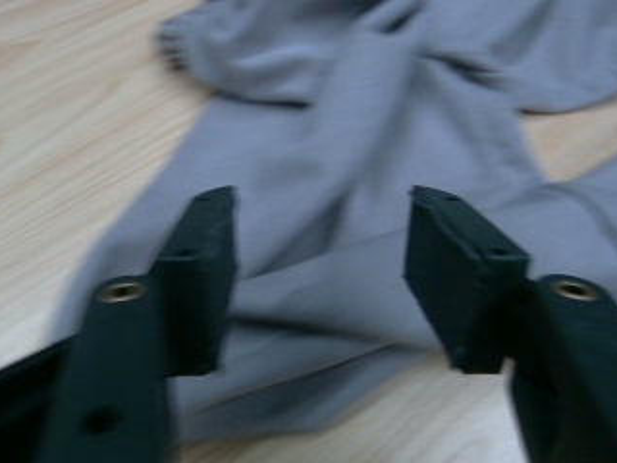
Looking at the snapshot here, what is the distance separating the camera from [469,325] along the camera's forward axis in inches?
3.07

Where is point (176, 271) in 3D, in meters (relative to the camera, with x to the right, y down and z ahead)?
(-0.024, 0.007, 0.075)

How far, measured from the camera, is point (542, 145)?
0.21 meters

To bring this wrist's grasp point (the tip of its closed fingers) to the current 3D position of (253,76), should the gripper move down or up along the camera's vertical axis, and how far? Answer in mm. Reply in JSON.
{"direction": "up", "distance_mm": 80}

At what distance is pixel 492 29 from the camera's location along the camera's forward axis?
0.25 meters

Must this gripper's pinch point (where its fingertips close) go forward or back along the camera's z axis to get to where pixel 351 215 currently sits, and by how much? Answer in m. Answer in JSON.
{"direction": "forward", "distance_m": 0.056}

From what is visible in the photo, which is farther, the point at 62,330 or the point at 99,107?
the point at 99,107

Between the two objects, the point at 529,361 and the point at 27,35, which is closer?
the point at 529,361

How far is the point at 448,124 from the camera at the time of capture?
20.4cm

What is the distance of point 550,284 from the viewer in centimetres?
7.3

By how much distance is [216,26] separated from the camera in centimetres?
21.5

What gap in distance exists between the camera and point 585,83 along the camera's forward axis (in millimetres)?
240

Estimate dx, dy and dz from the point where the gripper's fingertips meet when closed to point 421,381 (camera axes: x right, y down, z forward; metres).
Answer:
(0.032, 0.049, 0.032)

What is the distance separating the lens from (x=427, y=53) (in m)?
0.23

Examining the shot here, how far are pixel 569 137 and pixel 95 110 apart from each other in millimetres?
242

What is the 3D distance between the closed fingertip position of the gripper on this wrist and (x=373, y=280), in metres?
0.04

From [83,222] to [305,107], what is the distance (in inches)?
4.56

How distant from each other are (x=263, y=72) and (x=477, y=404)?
0.566 feet

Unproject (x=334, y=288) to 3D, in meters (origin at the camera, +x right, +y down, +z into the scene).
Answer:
(0.008, 0.019, 0.138)

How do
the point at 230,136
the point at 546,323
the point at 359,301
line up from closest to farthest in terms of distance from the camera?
the point at 546,323
the point at 359,301
the point at 230,136

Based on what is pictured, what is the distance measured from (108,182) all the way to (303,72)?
0.359ft

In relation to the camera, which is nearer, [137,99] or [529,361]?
[529,361]

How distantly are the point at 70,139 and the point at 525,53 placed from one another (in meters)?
0.26

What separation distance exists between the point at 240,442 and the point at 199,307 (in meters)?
0.07

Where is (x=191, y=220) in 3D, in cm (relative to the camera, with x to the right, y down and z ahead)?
(-2.5, -0.2, 9.0)

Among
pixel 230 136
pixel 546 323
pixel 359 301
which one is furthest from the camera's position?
pixel 230 136

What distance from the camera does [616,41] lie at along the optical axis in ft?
0.86
